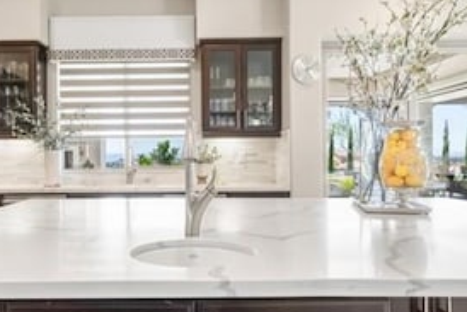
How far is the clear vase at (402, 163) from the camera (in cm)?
204.7
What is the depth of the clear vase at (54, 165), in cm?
518.4
